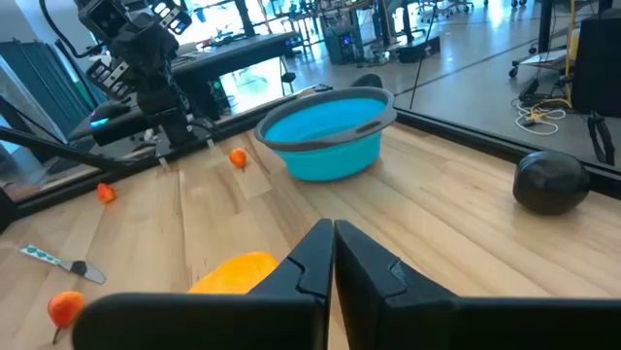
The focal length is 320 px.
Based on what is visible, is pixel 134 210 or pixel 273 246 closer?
pixel 273 246

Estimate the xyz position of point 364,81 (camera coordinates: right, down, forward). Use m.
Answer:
(0.125, -0.215, 0.703)

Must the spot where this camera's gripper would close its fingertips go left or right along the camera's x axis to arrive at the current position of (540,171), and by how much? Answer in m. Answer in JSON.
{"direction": "right", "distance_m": 0.197}

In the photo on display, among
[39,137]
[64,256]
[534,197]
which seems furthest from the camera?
[39,137]

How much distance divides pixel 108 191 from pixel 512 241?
2.066 feet

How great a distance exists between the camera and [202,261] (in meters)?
0.360

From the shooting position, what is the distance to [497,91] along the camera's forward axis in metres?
2.714

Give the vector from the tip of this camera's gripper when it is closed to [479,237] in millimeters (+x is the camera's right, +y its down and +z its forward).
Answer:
(147, 37, 178)

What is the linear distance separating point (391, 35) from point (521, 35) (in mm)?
1628

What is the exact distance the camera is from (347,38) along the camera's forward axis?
4719mm

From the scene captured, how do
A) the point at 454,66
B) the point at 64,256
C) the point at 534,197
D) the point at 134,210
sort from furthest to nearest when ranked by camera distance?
the point at 454,66 > the point at 134,210 > the point at 64,256 > the point at 534,197

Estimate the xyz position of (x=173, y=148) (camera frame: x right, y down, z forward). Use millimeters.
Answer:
(-296, -63, 685)

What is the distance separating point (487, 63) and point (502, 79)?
0.597m

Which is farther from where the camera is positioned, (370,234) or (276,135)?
(276,135)

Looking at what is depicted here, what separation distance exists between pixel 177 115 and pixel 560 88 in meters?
2.836

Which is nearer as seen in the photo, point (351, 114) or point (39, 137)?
point (351, 114)

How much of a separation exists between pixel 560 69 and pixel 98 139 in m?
3.129

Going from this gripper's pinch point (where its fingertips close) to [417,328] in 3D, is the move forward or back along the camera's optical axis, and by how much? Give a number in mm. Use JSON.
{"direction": "back", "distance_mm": 66}

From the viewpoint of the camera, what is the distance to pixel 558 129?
6.432 ft

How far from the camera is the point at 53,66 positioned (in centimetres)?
452.1

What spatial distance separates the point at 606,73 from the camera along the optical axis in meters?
1.737

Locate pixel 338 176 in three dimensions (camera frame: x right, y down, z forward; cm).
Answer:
(4.0, -0.1, 42.7)

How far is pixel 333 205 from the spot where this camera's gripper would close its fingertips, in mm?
281

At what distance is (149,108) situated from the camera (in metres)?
0.634

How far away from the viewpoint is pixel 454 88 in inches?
120.17

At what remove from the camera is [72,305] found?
1.069ft

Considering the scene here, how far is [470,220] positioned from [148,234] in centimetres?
41.0
